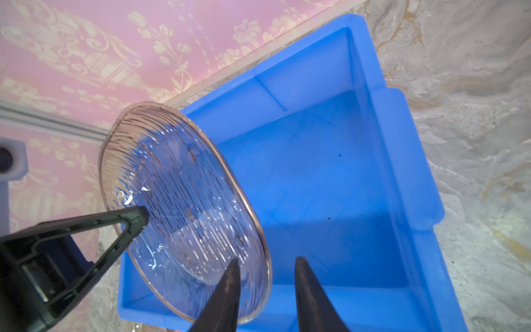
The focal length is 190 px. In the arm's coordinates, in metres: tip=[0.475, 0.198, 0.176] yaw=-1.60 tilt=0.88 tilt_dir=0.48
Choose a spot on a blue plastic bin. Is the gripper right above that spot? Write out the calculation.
Blue plastic bin: at (310, 128)
Going straight down, the gripper lands at: (270, 265)
Error right in the image ~ -0.013 m (measured in the arm's xy plane; from this camera angle, the point appears right of the landing spot)
Error up in the image ~ 0.133 m
Image right, in the arm's axes = (cos(yaw), sin(yaw)) = (cos(-1.60), sin(-1.60)) = (-0.029, -1.000)
Image up, in the arm's axes = (-sin(yaw), cos(yaw)) = (1.000, -0.029)
Move = error right * image right + error up * image up = -0.013 * (-0.029, -1.000) + 0.133 * (1.000, -0.029) = (0.133, 0.009) m
Target = tip + move = (0.475, 0.198) + (0.133, 0.009) = (0.608, 0.207) m
Distance to move = sqrt(0.133**2 + 0.009**2) = 0.133 m
Lined up (within 0.02 m)? 0.133 >= 0.02, so no
